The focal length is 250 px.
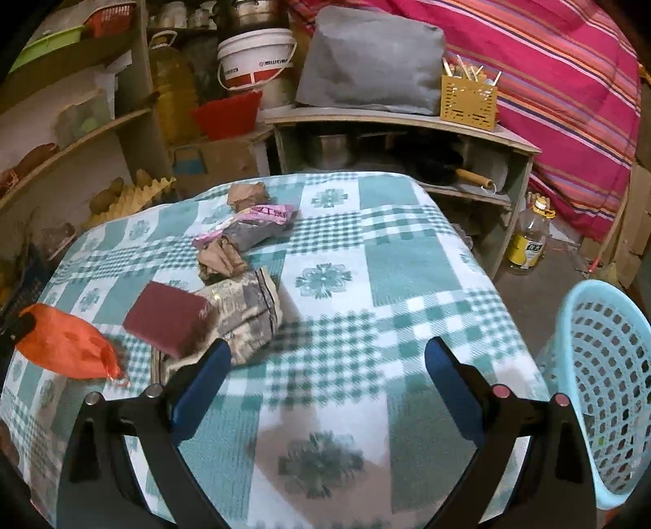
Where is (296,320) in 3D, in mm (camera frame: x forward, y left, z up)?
(193, 24, -42)

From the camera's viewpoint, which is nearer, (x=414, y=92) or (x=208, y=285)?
(x=208, y=285)

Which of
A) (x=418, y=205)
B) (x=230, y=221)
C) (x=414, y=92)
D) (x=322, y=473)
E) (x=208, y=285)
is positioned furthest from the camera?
(x=414, y=92)

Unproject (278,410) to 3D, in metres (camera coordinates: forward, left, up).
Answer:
(0.139, 0.030, -0.091)

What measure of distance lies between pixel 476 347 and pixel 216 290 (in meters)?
0.216

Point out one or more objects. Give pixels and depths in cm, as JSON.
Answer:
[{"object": "crumpled newspaper wrapper", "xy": [248, 313], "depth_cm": 18.3}, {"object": "oil jug", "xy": [173, 86], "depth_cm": 58.6}, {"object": "bottle", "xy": [529, 236], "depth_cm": 74.9}, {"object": "grey cushion", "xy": [370, 61], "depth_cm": 51.3}, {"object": "white bucket", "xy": [254, 57], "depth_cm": 60.9}, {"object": "red bowl", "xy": [226, 114], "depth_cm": 59.2}]

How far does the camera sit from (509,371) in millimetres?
131

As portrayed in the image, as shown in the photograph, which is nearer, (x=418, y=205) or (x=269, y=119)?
(x=418, y=205)

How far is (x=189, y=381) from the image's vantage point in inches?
2.84

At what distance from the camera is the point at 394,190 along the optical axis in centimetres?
33.5

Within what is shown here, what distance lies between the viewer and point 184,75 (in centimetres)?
60.3

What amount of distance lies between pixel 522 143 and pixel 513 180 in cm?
13.4

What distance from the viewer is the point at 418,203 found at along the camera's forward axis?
12.11 inches

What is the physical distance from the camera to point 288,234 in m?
0.281

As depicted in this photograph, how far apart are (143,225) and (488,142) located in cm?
87.7

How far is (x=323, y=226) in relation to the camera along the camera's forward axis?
285 millimetres

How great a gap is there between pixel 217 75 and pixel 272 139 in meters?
0.447

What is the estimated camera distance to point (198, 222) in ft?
1.060
